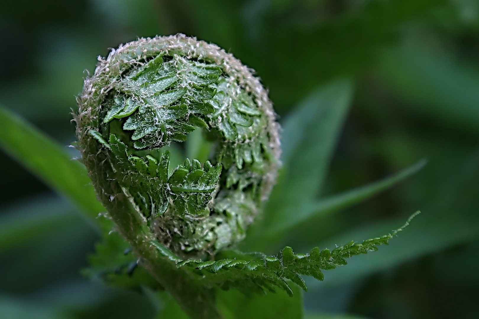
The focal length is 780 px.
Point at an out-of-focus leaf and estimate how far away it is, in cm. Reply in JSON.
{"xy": [308, 149], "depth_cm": 21.9}
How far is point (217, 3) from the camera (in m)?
0.29
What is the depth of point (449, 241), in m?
0.22
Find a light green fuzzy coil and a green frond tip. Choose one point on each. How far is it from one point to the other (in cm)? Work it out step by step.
Light green fuzzy coil: pixel (167, 115), depth ~ 14.0 cm
Green frond tip: pixel (274, 266), depth ~ 13.5 cm
Gap in the image plane ~ 3.2 cm
Depth gap = 14.0 - 13.5 = 0.5 cm
Total distance = sqrt(gap in the image plane**2 + depth gap**2) = sqrt(3.2**2 + 0.5**2) = 3.2 cm
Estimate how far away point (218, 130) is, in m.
0.15
